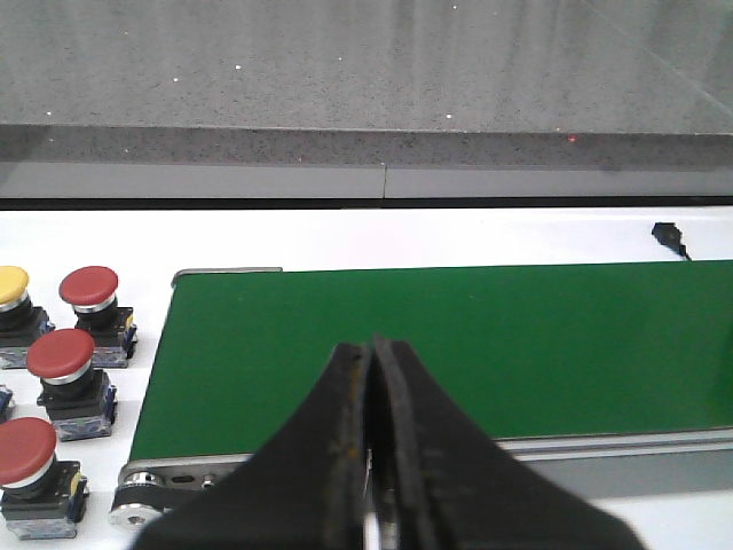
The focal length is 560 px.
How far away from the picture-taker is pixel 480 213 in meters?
0.615

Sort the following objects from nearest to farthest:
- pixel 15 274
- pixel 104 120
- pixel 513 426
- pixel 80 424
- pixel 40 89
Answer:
1. pixel 513 426
2. pixel 80 424
3. pixel 15 274
4. pixel 104 120
5. pixel 40 89

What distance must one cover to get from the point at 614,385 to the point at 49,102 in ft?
1.853

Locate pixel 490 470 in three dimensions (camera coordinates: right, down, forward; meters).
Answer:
(0.015, 0.027, 0.069)

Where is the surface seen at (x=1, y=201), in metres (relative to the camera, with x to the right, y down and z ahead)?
(-0.378, -0.050, 0.585)

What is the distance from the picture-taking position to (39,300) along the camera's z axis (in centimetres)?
48.1

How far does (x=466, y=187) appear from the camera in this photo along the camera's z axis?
615mm

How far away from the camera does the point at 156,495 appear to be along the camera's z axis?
0.934 feet

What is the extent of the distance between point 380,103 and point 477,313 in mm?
294

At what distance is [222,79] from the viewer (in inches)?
24.83

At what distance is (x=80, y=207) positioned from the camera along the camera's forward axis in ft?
1.932

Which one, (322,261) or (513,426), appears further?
(322,261)

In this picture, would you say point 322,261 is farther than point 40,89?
No

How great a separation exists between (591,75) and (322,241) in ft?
1.316

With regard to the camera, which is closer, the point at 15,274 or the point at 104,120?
the point at 15,274

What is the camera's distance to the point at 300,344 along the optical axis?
0.367 metres

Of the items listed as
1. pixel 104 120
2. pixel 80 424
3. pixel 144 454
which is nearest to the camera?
pixel 144 454

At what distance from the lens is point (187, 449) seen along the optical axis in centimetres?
30.5

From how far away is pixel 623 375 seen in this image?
1.175ft

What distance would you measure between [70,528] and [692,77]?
782 mm

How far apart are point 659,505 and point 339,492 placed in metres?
0.381

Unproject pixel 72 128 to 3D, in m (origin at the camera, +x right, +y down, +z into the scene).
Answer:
(-0.277, -0.114, 0.533)

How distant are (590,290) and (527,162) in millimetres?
206
